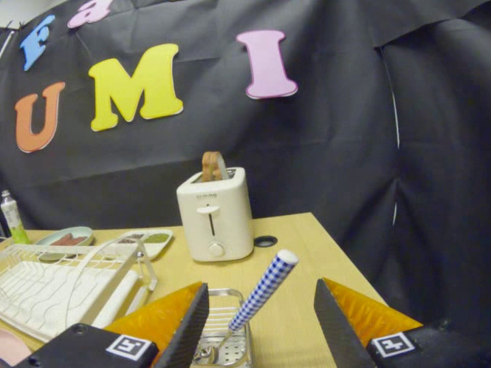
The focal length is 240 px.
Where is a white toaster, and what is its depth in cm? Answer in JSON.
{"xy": [215, 214], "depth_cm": 39.0}
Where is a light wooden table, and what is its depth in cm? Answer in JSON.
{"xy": [300, 363], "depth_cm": 16.8}
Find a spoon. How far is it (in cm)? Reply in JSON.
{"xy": [255, 304], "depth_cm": 13.5}
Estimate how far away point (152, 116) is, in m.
0.656
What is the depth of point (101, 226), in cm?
69.9
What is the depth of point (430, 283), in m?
0.579
